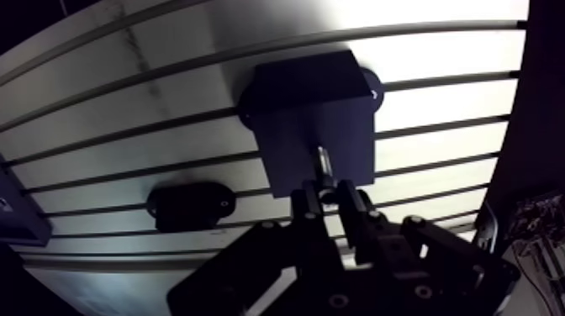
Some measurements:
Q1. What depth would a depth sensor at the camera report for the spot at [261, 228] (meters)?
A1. 0.128 meters

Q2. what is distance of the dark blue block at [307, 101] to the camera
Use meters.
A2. 0.187 meters

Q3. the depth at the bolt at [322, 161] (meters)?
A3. 0.191 meters

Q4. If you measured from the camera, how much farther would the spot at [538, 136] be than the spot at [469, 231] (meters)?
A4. 1.031 meters

